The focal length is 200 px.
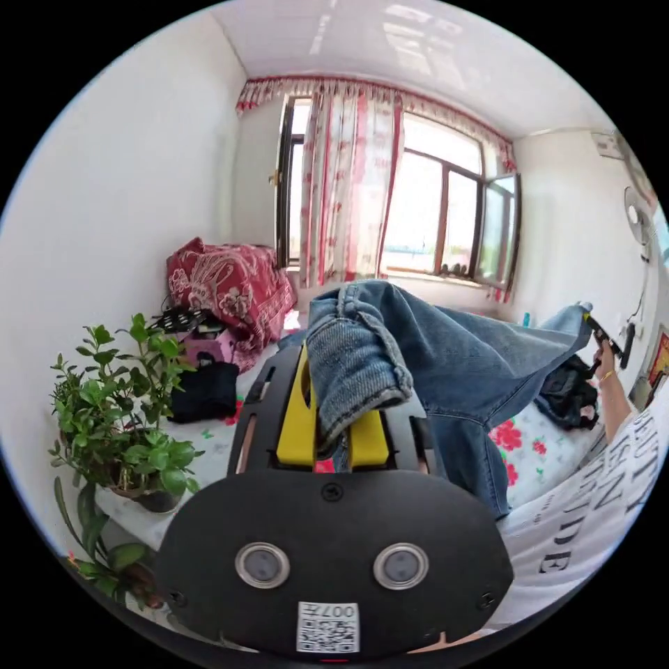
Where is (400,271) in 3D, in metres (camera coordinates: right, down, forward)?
(0.689, -0.743, 1.992)

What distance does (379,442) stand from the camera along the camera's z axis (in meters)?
0.066

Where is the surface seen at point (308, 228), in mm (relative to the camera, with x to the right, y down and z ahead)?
(-245, -951, 1519)

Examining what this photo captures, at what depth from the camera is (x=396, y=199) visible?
1612 millimetres

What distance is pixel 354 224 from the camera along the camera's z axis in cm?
160.5

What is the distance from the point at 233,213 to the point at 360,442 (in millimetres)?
2115

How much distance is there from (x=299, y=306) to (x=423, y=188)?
1.867 m

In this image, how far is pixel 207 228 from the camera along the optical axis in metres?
1.174

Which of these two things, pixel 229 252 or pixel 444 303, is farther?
pixel 444 303

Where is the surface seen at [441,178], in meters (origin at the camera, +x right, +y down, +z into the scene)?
(1.177, -1.819, 1.561)

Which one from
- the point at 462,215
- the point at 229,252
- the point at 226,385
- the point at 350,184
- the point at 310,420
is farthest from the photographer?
the point at 462,215

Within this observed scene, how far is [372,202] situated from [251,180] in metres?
1.149

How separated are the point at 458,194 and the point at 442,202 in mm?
292

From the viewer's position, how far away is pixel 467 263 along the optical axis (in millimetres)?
2048

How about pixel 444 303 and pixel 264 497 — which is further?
pixel 444 303

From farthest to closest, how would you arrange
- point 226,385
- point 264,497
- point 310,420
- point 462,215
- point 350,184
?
point 462,215 → point 350,184 → point 226,385 → point 310,420 → point 264,497

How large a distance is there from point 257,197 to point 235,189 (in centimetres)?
26.3

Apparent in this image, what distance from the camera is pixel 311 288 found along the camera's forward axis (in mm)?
1799

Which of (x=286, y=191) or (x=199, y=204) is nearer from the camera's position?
(x=199, y=204)

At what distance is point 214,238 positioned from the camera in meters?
1.302

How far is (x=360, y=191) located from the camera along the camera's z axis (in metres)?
1.483

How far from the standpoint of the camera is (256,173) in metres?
1.325

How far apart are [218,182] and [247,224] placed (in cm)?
49.0
